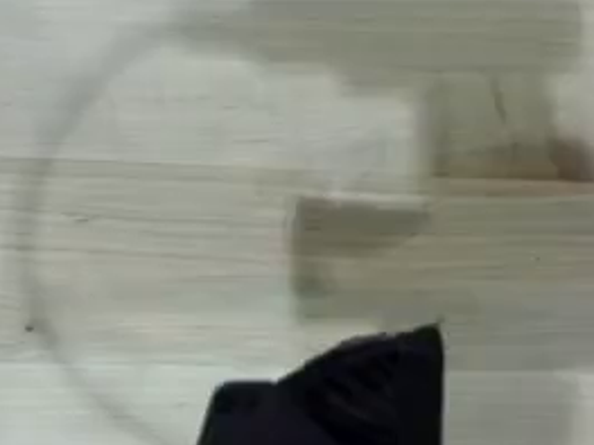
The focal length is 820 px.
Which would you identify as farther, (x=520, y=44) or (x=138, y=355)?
(x=138, y=355)

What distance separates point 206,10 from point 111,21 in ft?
0.130

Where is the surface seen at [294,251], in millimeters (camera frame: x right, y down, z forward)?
(0, 14, 380)

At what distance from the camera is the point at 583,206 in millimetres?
367

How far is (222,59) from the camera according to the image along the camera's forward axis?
37.2cm

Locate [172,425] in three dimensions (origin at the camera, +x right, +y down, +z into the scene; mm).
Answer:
(-57, 95, 394)

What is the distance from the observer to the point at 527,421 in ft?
1.253

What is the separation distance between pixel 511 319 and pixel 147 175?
0.177 meters

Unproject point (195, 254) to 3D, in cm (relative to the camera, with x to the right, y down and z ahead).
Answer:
(-4.4, 1.5, 38.3)

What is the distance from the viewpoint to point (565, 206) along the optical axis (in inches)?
14.49

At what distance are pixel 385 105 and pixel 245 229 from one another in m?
0.084

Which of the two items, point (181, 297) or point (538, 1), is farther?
point (181, 297)

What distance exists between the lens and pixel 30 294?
0.391m

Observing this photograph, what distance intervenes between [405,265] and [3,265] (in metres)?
0.177

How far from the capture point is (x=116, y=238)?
0.385 metres

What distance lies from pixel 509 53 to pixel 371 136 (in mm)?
72

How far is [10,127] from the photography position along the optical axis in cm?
38.2

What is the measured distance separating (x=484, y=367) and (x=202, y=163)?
16.0cm

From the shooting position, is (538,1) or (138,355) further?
(138,355)

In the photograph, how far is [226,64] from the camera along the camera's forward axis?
1.220 ft

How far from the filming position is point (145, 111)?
0.377 meters
